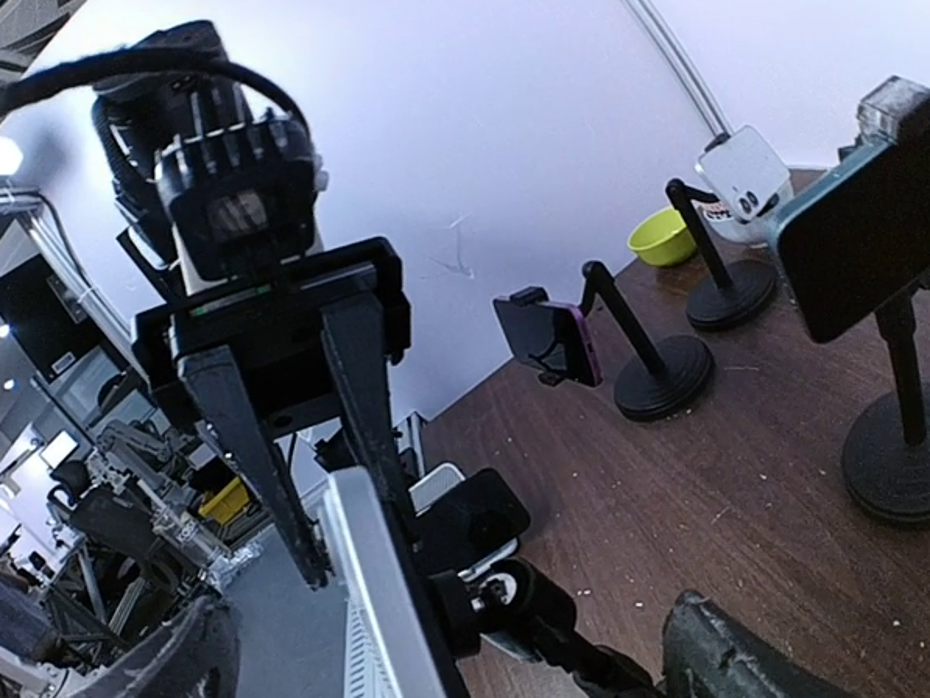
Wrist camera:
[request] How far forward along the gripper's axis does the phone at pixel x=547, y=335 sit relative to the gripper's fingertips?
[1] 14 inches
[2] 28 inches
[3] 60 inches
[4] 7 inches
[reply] 1
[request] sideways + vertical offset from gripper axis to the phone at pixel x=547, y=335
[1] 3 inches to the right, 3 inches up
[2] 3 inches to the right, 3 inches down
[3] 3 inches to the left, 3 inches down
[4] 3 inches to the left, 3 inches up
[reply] 2
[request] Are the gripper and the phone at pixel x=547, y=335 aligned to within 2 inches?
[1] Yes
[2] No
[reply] 2
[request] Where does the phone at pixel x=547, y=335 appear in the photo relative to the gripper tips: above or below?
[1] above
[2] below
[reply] 1
